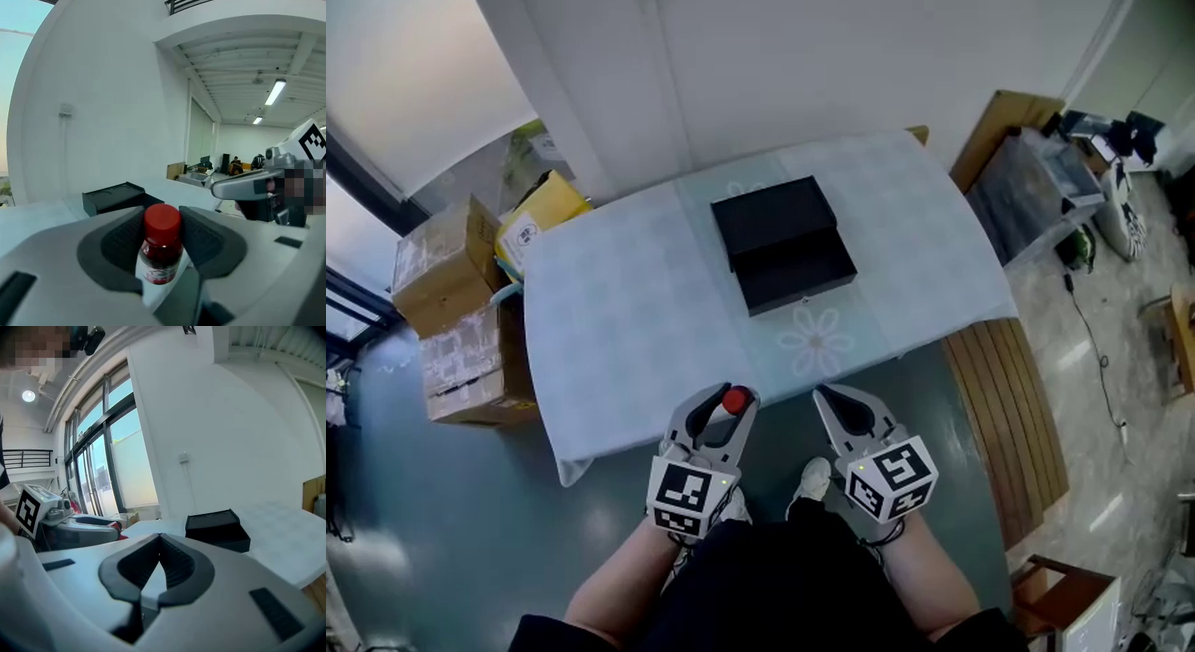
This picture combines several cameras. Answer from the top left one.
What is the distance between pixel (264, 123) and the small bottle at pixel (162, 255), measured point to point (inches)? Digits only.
232.9
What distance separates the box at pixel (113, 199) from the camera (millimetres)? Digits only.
419
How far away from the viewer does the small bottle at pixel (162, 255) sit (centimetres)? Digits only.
9.9
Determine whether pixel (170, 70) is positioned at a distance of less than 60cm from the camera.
Nope.
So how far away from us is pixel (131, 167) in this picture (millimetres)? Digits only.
1127
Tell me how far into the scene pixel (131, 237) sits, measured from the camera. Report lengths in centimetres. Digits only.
8.9
